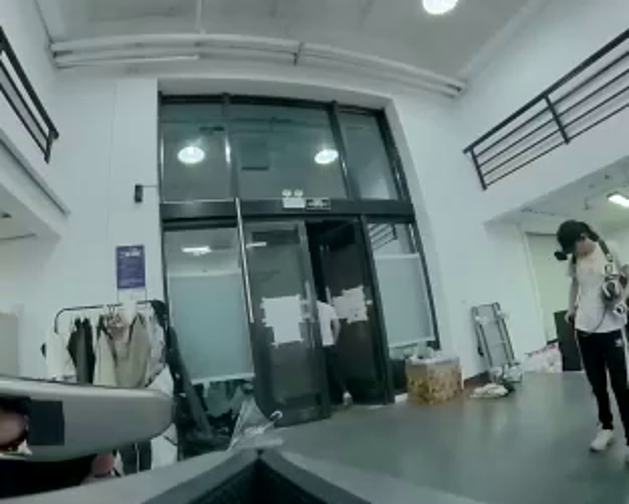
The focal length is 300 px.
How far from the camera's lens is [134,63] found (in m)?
3.442

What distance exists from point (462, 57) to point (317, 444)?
241.80 inches

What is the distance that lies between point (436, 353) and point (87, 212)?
14.552 feet

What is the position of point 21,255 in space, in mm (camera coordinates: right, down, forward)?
(-3016, -86, 2342)

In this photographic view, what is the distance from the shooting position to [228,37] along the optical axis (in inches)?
141.38

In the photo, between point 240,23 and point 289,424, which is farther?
point 240,23

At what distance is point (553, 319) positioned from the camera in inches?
192.53

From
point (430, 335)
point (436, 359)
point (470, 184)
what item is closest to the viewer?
point (436, 359)

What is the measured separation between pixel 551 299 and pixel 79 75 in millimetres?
8313

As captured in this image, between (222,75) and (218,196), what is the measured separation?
5.855ft

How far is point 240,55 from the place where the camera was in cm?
391.9

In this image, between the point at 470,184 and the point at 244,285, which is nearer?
the point at 244,285

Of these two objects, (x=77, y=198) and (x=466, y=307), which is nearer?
(x=77, y=198)

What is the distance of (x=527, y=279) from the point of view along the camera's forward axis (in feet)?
15.801

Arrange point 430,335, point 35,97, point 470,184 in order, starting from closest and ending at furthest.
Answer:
point 35,97 → point 430,335 → point 470,184

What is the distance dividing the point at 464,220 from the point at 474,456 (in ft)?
11.691

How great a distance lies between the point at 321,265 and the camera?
3901 millimetres

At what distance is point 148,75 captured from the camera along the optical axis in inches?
139.53

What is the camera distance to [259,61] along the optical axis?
4.104 metres

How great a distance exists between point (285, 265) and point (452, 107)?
4.448 meters

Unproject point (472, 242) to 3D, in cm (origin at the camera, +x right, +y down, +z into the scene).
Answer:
(240.9, -18.3, 452.7)

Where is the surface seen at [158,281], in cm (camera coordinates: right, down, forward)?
(-156.0, 26.4, 279.9)

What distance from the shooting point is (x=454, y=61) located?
488.3 centimetres
